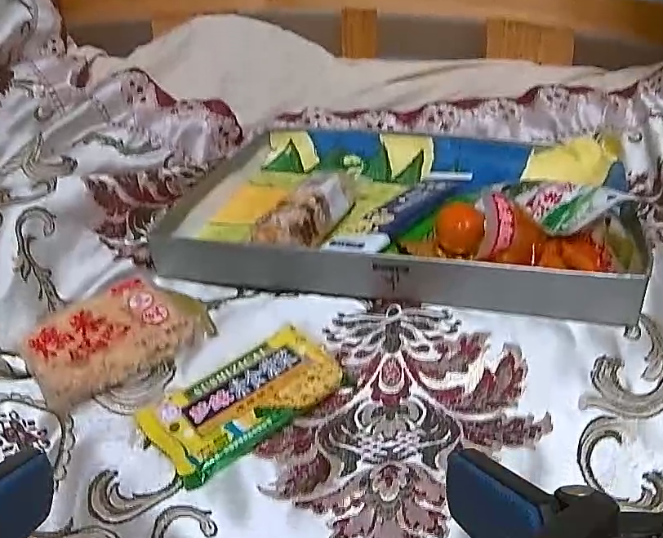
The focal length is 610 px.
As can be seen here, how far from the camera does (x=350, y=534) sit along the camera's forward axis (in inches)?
10.27

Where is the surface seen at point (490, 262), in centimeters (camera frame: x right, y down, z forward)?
(9.7, -0.5, 36.6)

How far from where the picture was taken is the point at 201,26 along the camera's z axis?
28.62 inches

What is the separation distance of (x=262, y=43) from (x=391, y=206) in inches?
14.63

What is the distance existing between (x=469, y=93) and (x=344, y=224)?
0.947ft

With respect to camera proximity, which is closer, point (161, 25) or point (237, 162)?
point (237, 162)

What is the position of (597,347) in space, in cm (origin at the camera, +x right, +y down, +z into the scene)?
(16.3, 4.5, 34.5)

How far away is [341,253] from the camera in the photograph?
393 mm

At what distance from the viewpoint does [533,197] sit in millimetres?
454

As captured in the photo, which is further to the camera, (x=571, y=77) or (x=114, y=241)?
(x=571, y=77)

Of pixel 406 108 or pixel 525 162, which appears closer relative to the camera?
pixel 525 162

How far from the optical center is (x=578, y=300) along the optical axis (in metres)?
0.357

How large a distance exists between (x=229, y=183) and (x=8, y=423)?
330 mm

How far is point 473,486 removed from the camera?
0.117 metres

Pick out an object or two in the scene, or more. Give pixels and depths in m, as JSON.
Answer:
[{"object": "rice-cake packet", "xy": [104, 345], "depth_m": 0.330}]

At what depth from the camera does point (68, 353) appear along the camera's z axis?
12.81 inches

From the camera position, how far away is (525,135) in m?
0.619

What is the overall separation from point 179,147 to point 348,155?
6.80 inches
